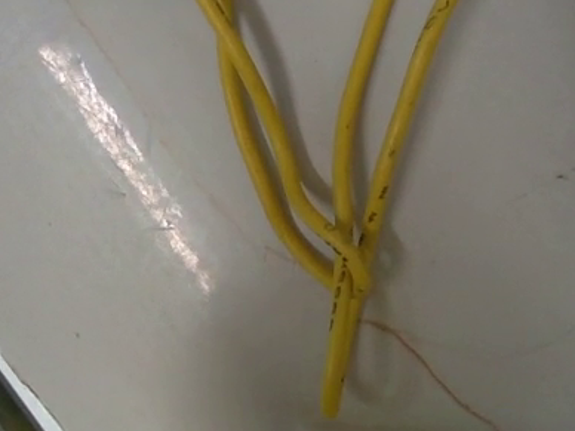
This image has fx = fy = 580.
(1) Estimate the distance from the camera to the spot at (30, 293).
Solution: The camera is separated from the spot at (30, 293) by 4.1 inches.
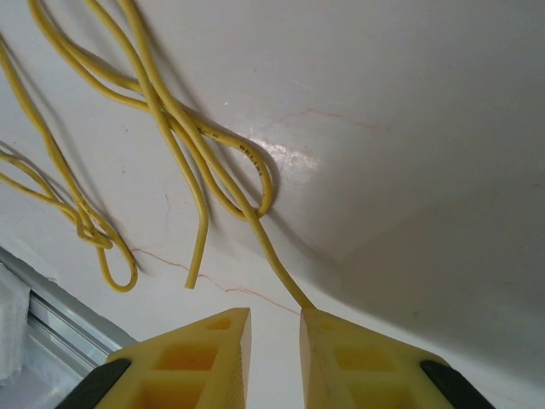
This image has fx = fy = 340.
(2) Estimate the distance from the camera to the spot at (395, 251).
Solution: The camera is separated from the spot at (395, 251) by 3.4 inches.
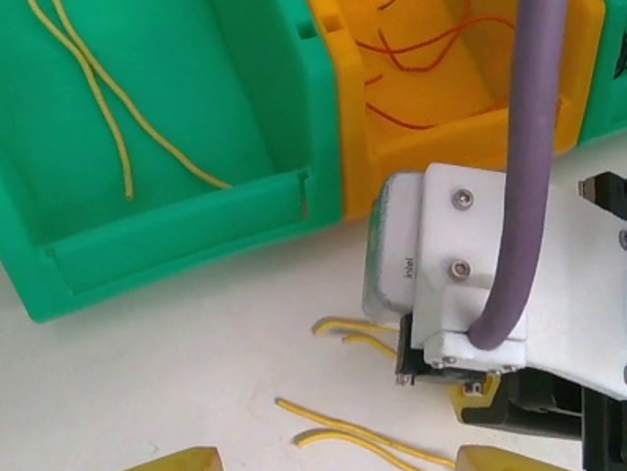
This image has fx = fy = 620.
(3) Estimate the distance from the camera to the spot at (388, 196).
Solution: The camera is separated from the spot at (388, 196) by 6.3 inches.
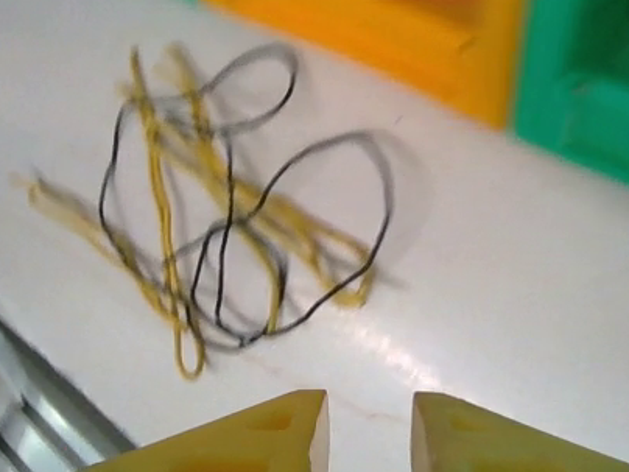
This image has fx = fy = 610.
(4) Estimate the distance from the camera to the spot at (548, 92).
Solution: The camera is separated from the spot at (548, 92) by 5.3 inches.
